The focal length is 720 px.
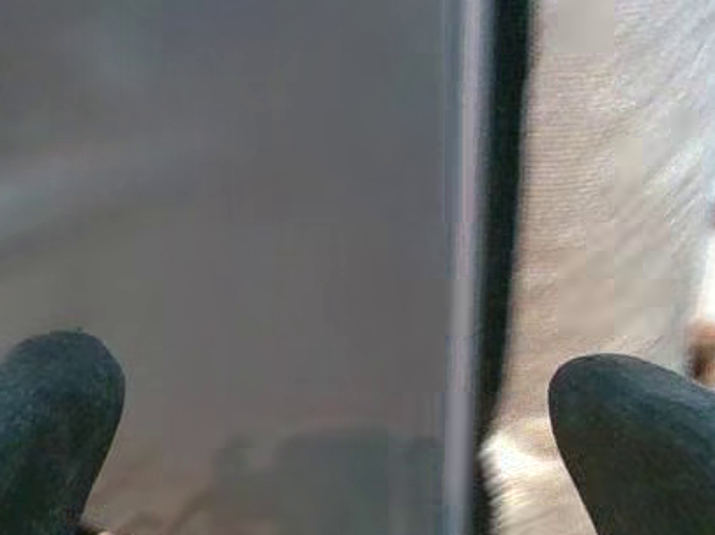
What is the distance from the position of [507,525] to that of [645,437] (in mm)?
177

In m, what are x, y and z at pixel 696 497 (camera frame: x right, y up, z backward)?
(0.033, -0.023, -0.073)

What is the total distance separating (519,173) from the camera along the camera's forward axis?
0.678ft

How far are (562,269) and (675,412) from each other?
15.1cm

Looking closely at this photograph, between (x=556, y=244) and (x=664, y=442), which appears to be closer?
(x=664, y=442)

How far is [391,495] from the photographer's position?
257mm

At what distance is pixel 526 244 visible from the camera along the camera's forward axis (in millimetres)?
215

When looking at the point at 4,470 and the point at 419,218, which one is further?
the point at 419,218

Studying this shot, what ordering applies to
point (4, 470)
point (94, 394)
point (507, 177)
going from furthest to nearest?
point (507, 177)
point (94, 394)
point (4, 470)

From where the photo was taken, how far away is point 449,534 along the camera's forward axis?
249 mm

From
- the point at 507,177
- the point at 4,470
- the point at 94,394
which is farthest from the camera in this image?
the point at 507,177

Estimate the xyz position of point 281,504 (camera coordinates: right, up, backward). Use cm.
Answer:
(-3.2, -10.0, -29.3)

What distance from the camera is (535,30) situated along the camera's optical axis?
7.78 inches

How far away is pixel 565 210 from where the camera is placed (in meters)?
0.223

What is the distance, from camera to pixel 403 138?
0.201 meters

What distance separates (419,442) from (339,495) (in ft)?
0.165

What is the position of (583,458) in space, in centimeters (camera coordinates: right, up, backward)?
(3.0, -2.5, -9.7)

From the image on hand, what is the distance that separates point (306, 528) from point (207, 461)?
5.4cm

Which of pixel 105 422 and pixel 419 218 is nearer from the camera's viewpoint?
pixel 105 422

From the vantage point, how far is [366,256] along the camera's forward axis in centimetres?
22.2

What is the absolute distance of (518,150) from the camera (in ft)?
0.670
